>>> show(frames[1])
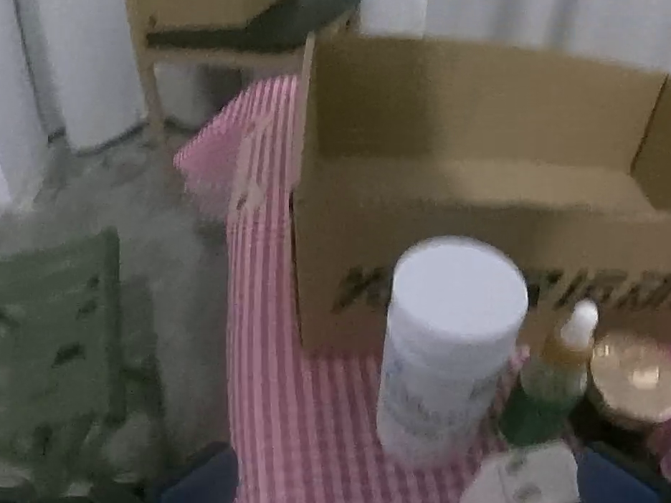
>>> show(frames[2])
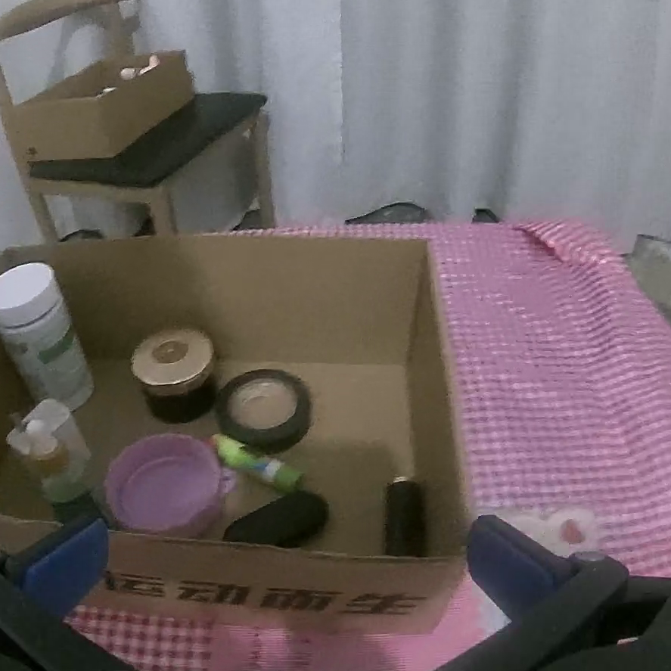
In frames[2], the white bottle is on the left.
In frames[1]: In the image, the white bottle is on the right.
